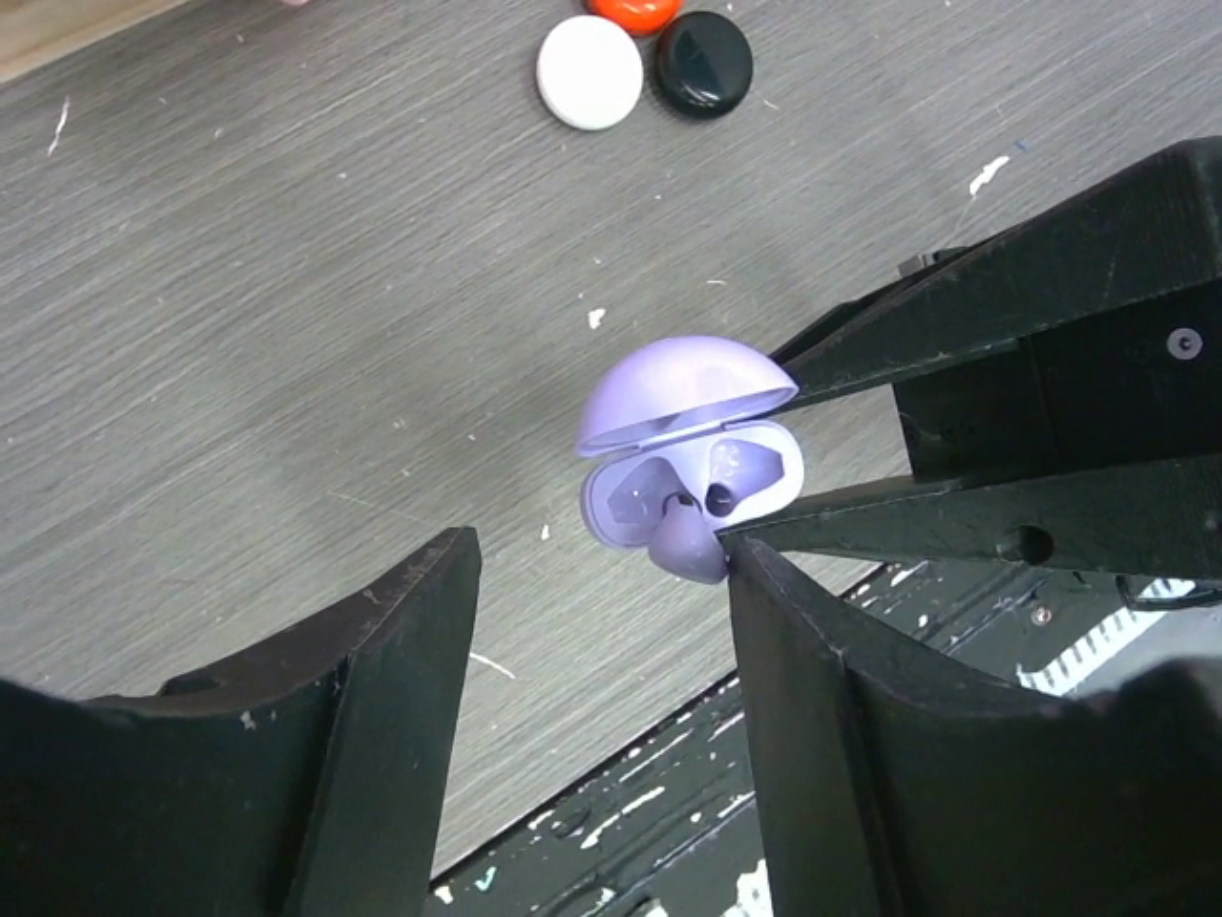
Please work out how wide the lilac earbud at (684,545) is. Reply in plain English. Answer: Side to side, the width of the lilac earbud at (684,545) is about 1.4 centimetres.
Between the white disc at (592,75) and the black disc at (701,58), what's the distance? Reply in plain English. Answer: The vector from the white disc at (592,75) to the black disc at (701,58) has a length of 5.3 centimetres.
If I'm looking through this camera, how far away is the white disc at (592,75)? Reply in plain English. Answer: The camera's distance to the white disc at (592,75) comes out to 34.2 centimetres.
